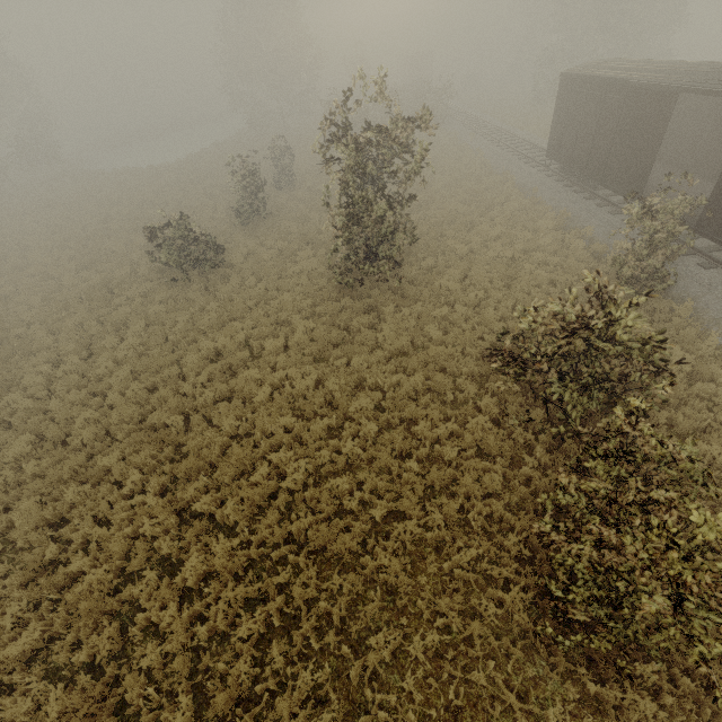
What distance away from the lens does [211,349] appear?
41.3 ft

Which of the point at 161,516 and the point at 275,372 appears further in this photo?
the point at 275,372

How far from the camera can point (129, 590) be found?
721cm

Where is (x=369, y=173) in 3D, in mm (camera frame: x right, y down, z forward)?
(285, -6321, 12148)

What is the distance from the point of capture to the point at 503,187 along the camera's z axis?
69.9 ft

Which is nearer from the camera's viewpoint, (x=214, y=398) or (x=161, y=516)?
(x=161, y=516)

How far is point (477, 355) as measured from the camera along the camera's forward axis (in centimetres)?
1102

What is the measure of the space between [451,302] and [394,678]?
35.7 feet

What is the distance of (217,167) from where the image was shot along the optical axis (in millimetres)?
34781

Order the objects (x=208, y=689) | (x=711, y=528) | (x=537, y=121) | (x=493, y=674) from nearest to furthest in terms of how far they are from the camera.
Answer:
(x=711, y=528)
(x=493, y=674)
(x=208, y=689)
(x=537, y=121)

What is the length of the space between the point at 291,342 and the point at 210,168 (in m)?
30.9

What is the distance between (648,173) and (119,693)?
2059 cm

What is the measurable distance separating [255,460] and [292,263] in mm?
10791

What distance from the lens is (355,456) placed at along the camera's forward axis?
8.95 meters

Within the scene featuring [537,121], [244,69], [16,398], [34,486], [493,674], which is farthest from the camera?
[244,69]

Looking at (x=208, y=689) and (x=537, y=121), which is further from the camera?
(x=537, y=121)

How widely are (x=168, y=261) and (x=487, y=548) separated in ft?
56.2

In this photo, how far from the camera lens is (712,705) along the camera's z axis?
505cm

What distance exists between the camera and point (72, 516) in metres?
8.59

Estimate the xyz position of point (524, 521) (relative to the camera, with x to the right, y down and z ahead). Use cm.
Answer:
(311, 306, 688)

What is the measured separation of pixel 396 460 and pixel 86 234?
27167 mm

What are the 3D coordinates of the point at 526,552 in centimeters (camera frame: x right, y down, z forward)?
(306, 354, 668)

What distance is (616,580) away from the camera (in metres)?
5.00
